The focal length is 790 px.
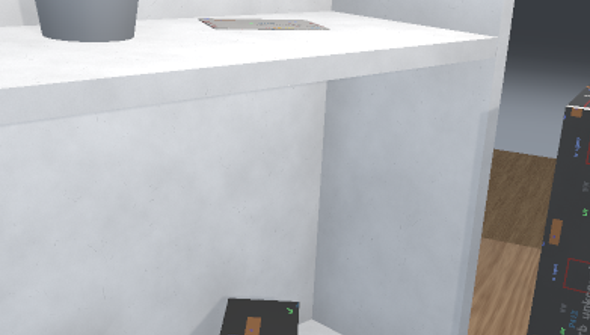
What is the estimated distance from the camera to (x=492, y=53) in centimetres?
59.1

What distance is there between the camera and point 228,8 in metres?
0.625

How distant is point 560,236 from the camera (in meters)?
0.518

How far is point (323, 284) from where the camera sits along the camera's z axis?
0.774m

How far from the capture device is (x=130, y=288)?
2.042 feet

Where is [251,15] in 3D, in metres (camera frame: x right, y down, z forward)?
(-0.035, -0.120, 0.637)

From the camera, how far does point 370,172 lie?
705 mm

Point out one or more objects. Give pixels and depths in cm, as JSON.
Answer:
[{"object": "card", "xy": [261, 24], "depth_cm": 57.8}, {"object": "box", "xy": [584, 276], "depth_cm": 51.7}]

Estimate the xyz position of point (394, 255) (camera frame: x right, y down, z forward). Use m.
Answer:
(0.089, 0.079, 0.700)

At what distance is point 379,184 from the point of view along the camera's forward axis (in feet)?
2.294

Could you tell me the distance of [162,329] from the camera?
656 millimetres
